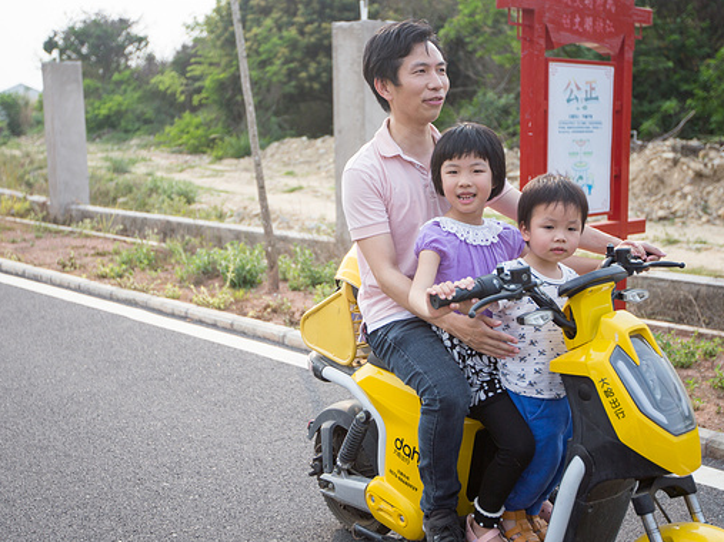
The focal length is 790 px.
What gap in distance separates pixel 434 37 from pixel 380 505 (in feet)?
5.69

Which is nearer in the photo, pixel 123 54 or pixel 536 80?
pixel 536 80

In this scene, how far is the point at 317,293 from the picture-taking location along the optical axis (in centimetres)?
700

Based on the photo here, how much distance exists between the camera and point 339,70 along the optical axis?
316 inches

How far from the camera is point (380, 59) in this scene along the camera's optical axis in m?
2.82

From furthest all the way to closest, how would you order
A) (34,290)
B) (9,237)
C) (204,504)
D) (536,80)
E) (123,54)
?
1. (123,54)
2. (9,237)
3. (34,290)
4. (536,80)
5. (204,504)

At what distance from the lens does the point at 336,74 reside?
318 inches

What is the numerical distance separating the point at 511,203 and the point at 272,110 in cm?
2424

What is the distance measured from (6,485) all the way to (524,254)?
279 centimetres

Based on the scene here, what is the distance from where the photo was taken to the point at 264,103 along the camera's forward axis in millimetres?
26840

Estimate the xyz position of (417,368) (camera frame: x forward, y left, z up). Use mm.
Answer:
(2567, -181, -318)

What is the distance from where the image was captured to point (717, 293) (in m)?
6.17

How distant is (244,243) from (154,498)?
596 centimetres

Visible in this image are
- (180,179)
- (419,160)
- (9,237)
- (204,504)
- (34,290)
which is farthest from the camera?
(180,179)

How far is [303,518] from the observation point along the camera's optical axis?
3.49 meters

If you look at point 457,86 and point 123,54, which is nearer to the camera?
point 457,86

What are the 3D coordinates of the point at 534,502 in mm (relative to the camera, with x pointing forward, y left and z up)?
(2602, -570, -765)

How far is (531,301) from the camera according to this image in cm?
245

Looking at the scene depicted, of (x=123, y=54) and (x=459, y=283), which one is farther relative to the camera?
(x=123, y=54)

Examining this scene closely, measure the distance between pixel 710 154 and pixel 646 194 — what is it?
52.4 inches

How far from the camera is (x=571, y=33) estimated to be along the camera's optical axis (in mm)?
4977

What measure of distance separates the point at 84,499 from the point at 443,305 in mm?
2317

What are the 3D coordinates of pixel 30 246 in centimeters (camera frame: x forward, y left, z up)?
(1027, 430, 32)
